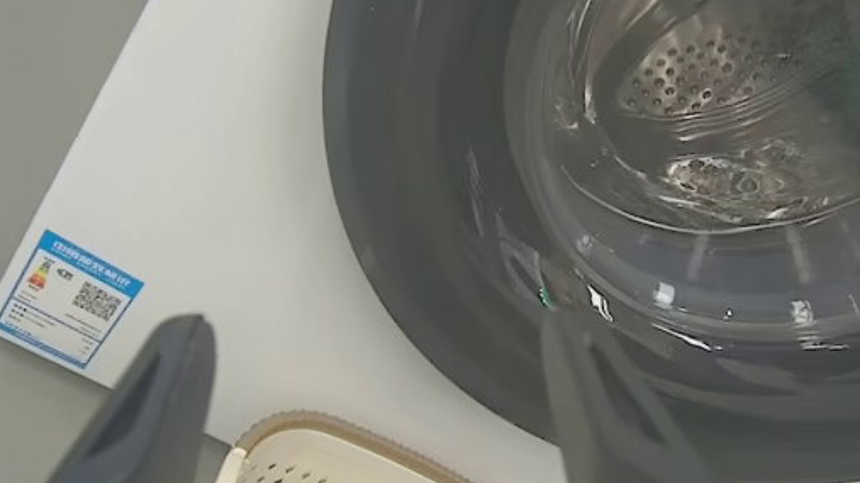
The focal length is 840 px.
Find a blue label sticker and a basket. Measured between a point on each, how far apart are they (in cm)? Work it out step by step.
Blue label sticker: pixel (68, 300), depth ≈ 51.0 cm
Basket: pixel (309, 470), depth ≈ 53.2 cm
Gap across the image ≈ 18.2 cm
Depth gap = 53.2 - 51.0 = 2.2 cm
Straight-line distance = √(gap across the image² + depth gap²) = √(18.2² + 2.2²) = 18.3 cm
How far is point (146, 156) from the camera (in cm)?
44.3
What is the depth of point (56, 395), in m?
0.56
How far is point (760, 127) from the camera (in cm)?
47.0
